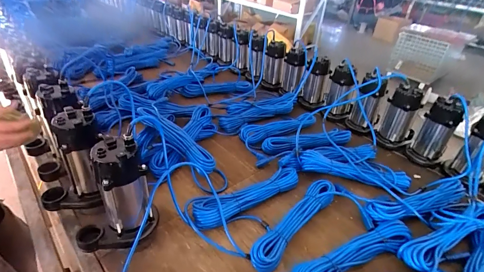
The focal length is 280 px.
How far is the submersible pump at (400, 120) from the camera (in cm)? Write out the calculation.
Edge pixels: (411, 84), (390, 149)
Actual size ≈ 25.6 cm
Apparent size = √((411 - 390)² + (149 - 84)²) = 68 px
Distance from the camera = focal length × actual size / apparent size = 280 × 25.6 / 68 = 105.4 cm
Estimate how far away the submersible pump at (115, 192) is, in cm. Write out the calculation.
Edge pixels: (117, 136), (117, 249)
Actual size ≈ 23.5 cm
Apparent size = 249 - 136 = 113 px
Distance from the camera = focal length × actual size / apparent size = 280 × 23.5 / 113 = 58.2 cm
